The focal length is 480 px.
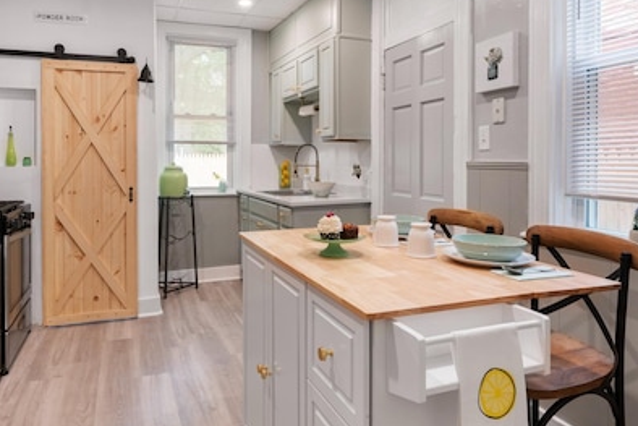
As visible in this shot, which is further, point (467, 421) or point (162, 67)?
point (162, 67)

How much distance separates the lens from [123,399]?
91.5 inches

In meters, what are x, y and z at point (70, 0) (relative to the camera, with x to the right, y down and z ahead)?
(-1.72, -1.47, 3.11)

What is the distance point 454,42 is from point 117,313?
2.82 m

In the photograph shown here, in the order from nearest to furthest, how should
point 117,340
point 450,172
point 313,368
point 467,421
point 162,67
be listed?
1. point 467,421
2. point 313,368
3. point 450,172
4. point 117,340
5. point 162,67

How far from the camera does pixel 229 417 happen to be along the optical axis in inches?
86.7

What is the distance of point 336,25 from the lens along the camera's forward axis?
3149 mm

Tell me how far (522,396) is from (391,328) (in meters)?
0.32

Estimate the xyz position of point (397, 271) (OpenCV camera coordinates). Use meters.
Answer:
(0.21, 0.15, 1.32)

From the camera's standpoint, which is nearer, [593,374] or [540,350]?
[540,350]

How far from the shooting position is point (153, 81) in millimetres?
3299

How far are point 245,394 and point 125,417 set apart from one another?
0.65 m

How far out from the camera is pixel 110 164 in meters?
3.25

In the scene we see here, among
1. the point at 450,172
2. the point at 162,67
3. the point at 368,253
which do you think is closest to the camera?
the point at 368,253

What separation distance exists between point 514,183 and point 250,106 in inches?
119

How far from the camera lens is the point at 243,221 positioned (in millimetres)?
4306

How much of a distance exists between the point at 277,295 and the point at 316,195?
2314 millimetres

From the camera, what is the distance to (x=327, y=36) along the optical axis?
3271 millimetres

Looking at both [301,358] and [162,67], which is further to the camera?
[162,67]

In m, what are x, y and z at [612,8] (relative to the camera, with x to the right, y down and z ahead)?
(0.62, -0.43, 0.98)

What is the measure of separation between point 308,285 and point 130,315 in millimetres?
2575

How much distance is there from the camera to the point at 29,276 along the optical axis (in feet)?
10.2

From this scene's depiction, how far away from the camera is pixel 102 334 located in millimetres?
3137
